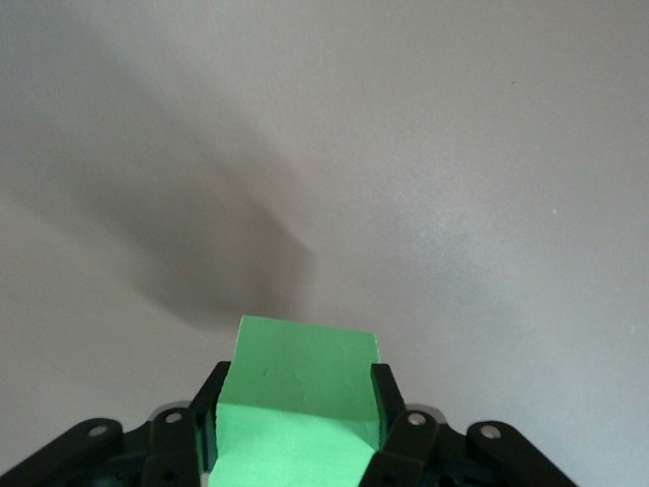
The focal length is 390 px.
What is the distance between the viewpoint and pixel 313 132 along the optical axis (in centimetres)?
20.8

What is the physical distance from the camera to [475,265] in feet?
0.814

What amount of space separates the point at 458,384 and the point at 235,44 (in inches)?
10.15

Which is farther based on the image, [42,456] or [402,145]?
[402,145]

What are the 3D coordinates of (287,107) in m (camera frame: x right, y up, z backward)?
(-0.021, 0.073, -0.202)

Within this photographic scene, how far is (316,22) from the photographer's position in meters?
0.190

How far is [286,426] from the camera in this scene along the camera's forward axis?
0.423 feet

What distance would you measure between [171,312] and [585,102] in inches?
10.55

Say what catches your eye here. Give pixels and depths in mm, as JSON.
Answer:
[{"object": "green block", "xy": [299, 391], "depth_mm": 137}]

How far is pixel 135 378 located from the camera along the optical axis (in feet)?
0.821

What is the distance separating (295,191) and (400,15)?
0.102 m

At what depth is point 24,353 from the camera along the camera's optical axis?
23.6cm

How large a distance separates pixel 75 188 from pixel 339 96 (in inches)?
5.76

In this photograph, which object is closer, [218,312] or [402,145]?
[402,145]

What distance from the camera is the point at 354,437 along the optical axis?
0.428 ft

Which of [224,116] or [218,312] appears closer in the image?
[224,116]

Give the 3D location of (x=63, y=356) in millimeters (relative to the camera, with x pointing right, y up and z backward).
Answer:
(-162, -67, -239)

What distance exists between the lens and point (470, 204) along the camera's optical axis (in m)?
0.233
